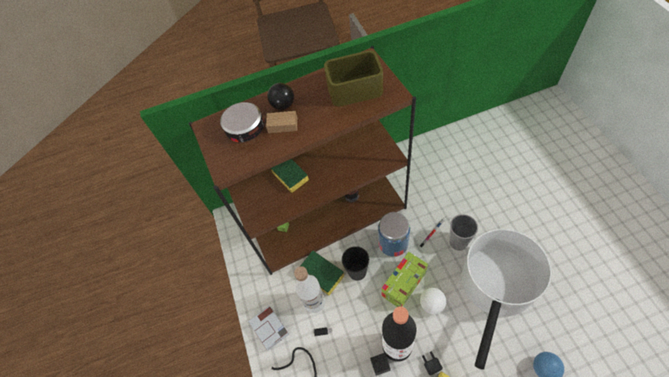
Could you estimate how far the sponge seen at x=323, y=271 is from the camera? Roughly is fine. Tell me briefly. -> About 1192mm.
What is the distance between the camera and the block seen at x=380, y=364? Roughly is fine. Tell me briefly. -> Roughly 1047mm.
I want the one farther from the camera, the ball seen at x=281, y=96 or the spot at pixel x=492, y=256. Tell me briefly. -> It would be the spot at pixel x=492, y=256.
Tell me how far into the scene the spot at pixel x=274, y=342 sits, measured from the camera. Roughly is fine. Tell me briefly. -> About 1115mm.
